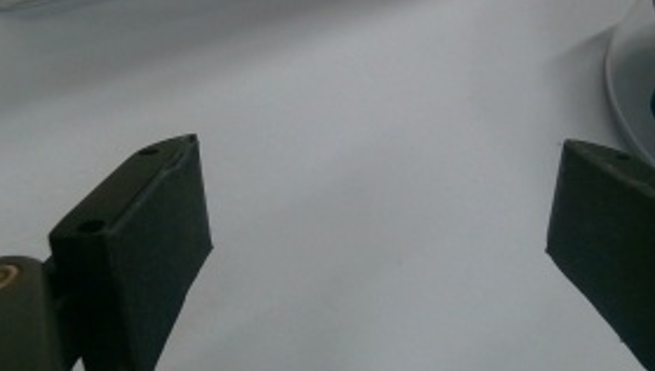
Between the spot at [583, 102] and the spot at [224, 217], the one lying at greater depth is the spot at [583, 102].
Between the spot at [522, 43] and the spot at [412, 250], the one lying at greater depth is the spot at [522, 43].
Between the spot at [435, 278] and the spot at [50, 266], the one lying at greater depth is the spot at [435, 278].
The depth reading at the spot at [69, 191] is 17 cm.
